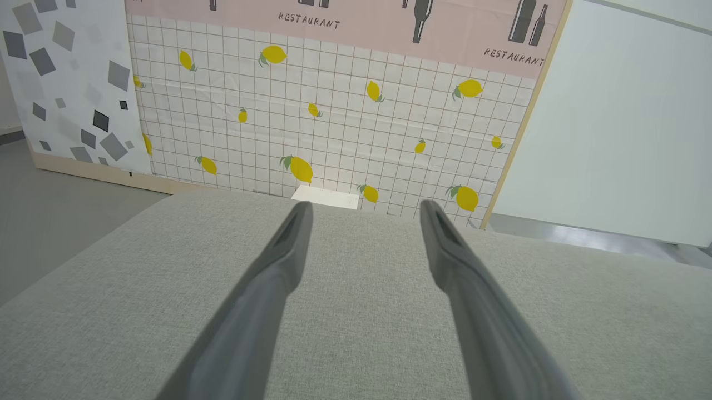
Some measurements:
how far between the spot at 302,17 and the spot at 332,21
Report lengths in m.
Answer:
Approx. 0.083 meters
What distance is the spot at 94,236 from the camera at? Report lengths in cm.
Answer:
Approx. 79.9 centimeters
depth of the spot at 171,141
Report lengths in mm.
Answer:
Approx. 951 millimeters
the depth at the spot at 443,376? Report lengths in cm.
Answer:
Approx. 21.3 centimeters
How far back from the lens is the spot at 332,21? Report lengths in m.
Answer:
Approx. 0.747 meters
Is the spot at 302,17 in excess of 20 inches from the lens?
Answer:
Yes
